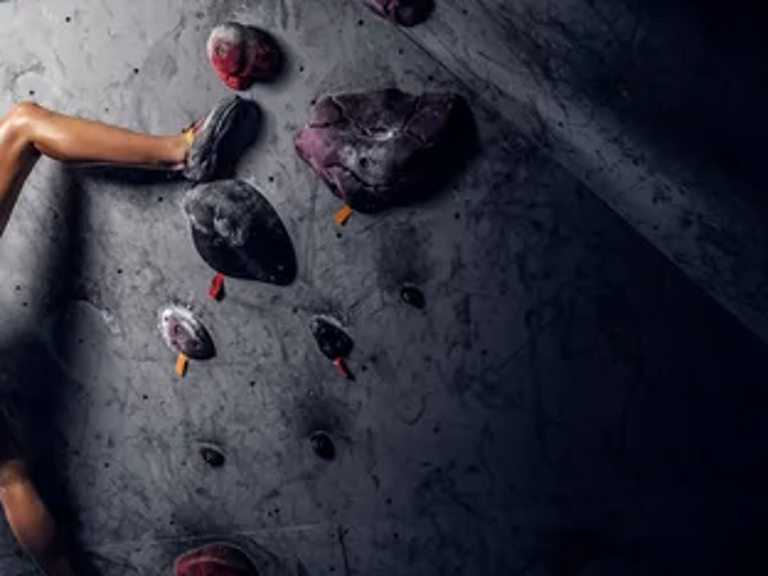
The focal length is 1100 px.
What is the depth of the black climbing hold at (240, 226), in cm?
269.1
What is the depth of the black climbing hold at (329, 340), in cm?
271.7
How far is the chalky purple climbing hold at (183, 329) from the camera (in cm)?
284.6
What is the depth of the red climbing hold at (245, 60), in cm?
261.5
